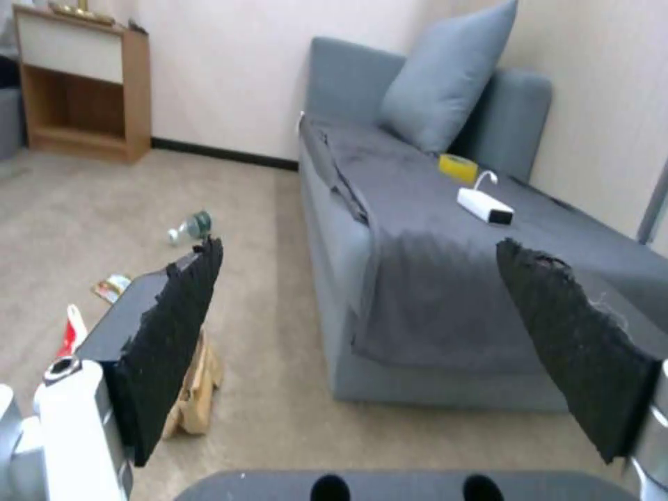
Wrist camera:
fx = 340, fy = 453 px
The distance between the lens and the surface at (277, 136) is 197 centimetres.
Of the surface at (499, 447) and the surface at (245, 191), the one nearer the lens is the surface at (499, 447).
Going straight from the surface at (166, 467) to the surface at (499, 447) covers 63 centimetres.
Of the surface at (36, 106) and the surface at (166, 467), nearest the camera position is the surface at (166, 467).
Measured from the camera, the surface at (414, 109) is 138 centimetres away.
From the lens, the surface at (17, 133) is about 143 centimetres away.
